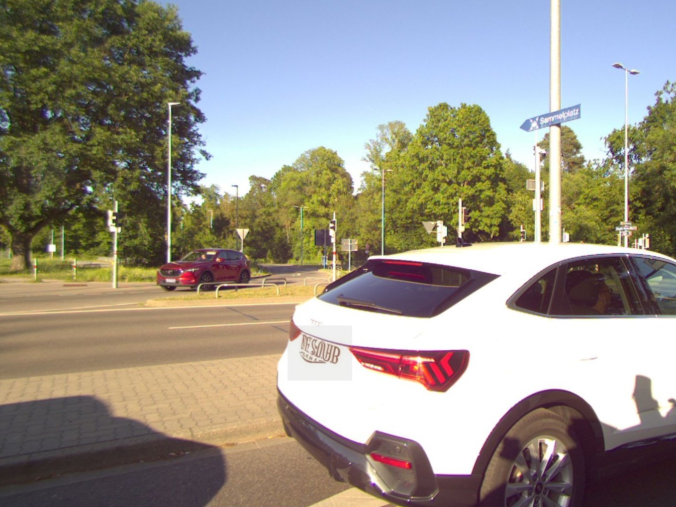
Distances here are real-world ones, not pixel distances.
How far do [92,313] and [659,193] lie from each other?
2573 inches

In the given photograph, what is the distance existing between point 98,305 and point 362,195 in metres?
63.4

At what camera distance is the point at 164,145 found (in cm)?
2951

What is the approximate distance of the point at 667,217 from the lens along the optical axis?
5966 centimetres

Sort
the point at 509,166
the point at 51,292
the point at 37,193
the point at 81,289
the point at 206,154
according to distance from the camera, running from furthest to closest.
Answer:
the point at 509,166 → the point at 206,154 → the point at 37,193 → the point at 81,289 → the point at 51,292

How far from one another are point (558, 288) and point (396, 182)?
66811 millimetres

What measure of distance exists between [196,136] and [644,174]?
56.7 metres

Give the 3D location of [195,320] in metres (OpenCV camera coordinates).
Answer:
(-2.76, 1.25, 9.80)

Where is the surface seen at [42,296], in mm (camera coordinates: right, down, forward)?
(-8774, 1219, 15186)

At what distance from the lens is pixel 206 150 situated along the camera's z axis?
37.0 m

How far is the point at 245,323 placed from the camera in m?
9.38

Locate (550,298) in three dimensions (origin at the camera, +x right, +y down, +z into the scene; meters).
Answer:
(1.13, 0.23, 2.54)

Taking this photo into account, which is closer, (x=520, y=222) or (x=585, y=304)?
(x=585, y=304)

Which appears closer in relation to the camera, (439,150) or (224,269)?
(224,269)

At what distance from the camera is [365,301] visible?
2.47 meters

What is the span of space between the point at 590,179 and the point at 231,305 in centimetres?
6956

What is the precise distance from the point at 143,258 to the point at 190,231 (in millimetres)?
5508

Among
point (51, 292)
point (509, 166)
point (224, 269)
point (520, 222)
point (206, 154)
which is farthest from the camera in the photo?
point (509, 166)

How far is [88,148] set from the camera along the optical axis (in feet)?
99.9

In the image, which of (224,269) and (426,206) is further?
(426,206)

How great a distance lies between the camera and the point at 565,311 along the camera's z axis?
101 inches

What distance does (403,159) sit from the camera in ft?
255

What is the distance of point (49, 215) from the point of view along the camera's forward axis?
35.0 meters
